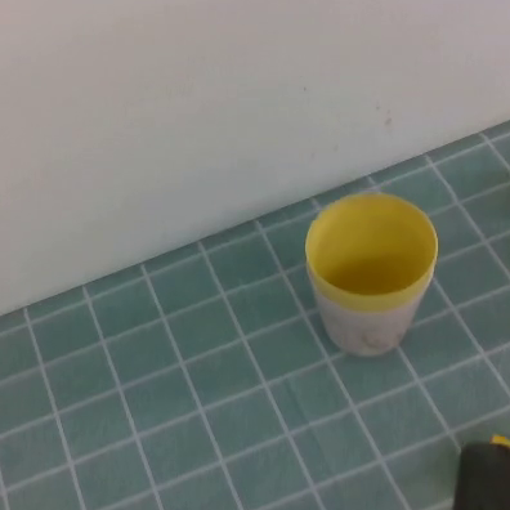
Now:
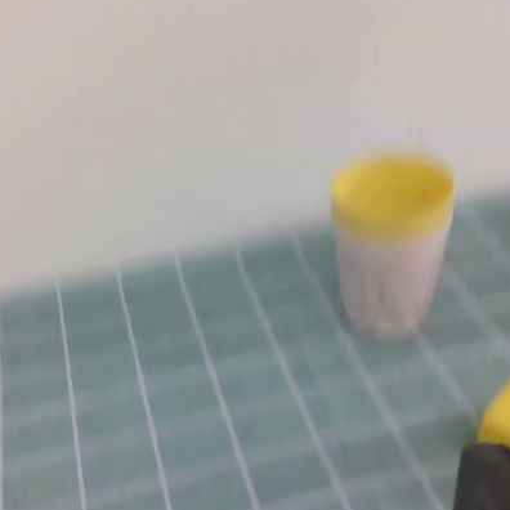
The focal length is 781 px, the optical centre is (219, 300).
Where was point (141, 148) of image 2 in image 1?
[90, 186]
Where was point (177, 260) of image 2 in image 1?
[144, 271]
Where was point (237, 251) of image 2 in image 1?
[204, 253]
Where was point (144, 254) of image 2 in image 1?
[109, 265]
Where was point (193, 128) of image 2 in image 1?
[144, 157]
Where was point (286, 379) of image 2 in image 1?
[275, 417]
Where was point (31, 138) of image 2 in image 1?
out of view
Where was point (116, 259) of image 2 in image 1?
[81, 276]
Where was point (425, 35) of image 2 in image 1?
[390, 21]
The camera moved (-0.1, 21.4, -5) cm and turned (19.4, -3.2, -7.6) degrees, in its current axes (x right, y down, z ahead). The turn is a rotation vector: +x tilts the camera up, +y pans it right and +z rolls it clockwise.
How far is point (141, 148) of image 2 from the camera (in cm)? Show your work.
Same point in image 1: (90, 186)
Lens distortion: small
Without the rotation = (90, 186) rotated by (-19.4, 3.2, 7.6) degrees = (133, 439)
Shift in y = 439 - 148 = 291 px
Pixels from centre = 439 - 300 = 139 px
Depth = (focal length * move down - pixels from centre * move ahead) / shift = (781 * 21.4 - 139 * (-5)) / 291 = (16713.4 - (-695)) / 291 = 17408.4 / 291 = 59.8 cm
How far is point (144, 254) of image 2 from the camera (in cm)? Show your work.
Same point in image 1: (109, 265)
Lens distortion: small
Without the rotation = (109, 265) rotated by (-19.4, 3.2, 7.6) degrees = (138, 523)
Shift in y = 523 - 254 = 269 px
Pixels from centre = 523 - 300 = 223 px
Depth = (focal length * move down - pixels from centre * move ahead) / shift = (781 * 21.4 - 223 * (-5)) / 269 = (16713.4 - (-1115)) / 269 = 17828.4 / 269 = 66.3 cm
